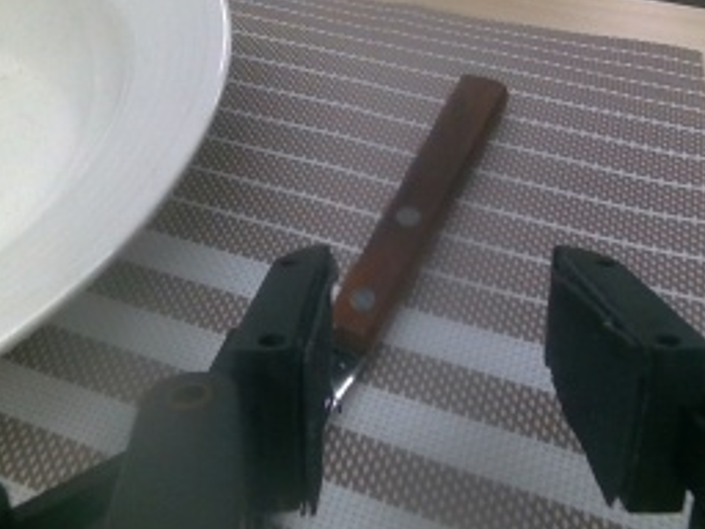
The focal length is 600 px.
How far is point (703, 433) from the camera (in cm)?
6.8
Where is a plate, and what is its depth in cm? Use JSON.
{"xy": [17, 48], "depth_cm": 19.3}
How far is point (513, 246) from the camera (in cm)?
15.8
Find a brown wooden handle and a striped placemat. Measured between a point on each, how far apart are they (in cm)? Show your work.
Brown wooden handle: pixel (378, 279), depth ≈ 14.4 cm
Striped placemat: pixel (464, 502), depth ≈ 12.0 cm
Gap in the image plane ≈ 4.7 cm
Depth gap = 14.4 - 12.0 = 2.4 cm
Distance = √(gap in the image plane² + depth gap²) = √(4.7² + 2.4²) = 5.3 cm
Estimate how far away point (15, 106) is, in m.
0.18
